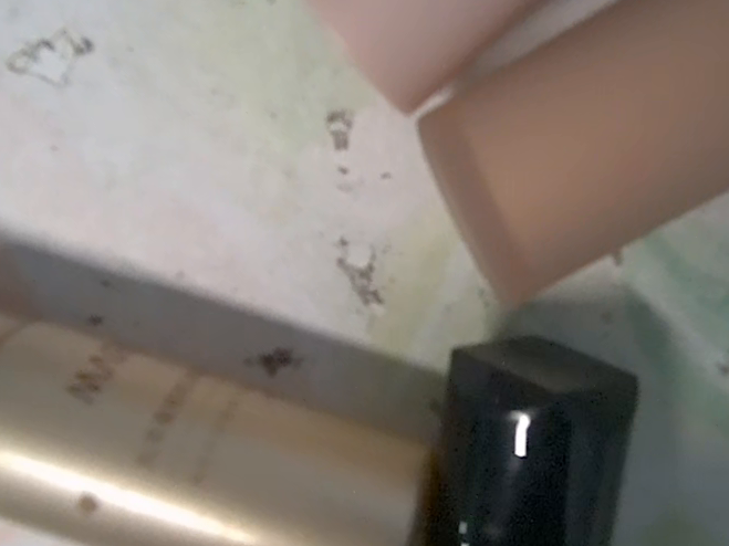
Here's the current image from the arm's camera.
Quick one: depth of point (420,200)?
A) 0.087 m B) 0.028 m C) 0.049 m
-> A) 0.087 m
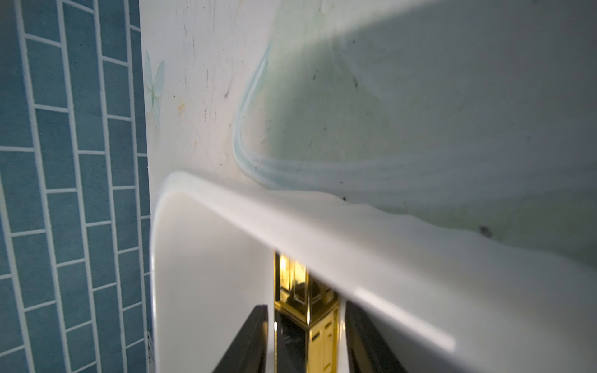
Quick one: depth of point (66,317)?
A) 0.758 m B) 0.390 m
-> B) 0.390 m
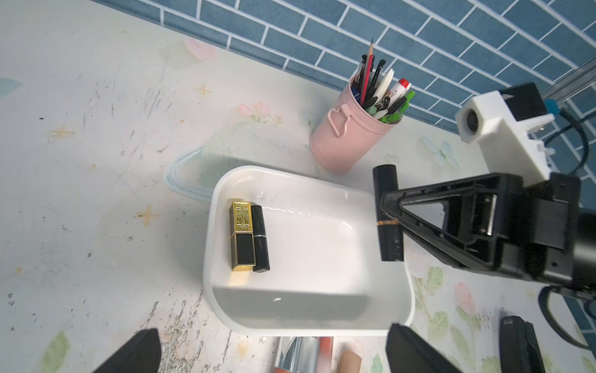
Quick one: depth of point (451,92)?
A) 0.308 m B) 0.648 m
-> B) 0.648 m
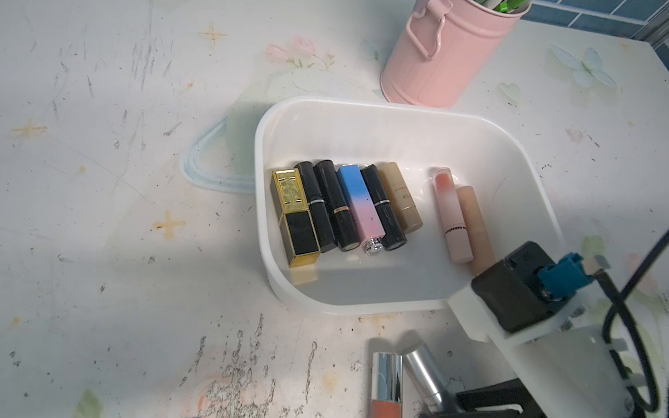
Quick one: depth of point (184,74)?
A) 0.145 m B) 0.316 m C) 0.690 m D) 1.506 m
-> B) 0.316 m
